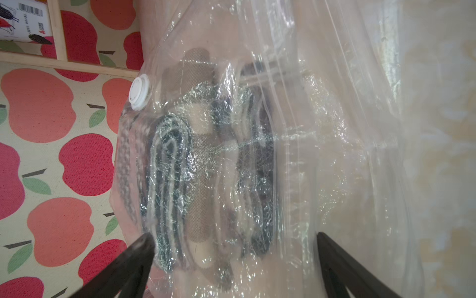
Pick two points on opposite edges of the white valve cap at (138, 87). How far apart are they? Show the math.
True size ≈ 4.5 cm
Edge pixels: (138, 110), (139, 75)
Size in pixels = √((139 − 138)² + (110 − 75)²) = 35 px
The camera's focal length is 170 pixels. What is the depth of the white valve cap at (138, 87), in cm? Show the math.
Depth = focal length × true size / size in pixels = 170 × 4.5 / 35 = 21.9 cm
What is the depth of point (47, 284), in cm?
47.2
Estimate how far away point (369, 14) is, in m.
0.146
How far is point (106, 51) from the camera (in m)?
0.548
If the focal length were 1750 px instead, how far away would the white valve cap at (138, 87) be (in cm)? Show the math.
Depth = focal length × true size / size in pixels = 1750 × 4.5 / 35 = 225.0 cm
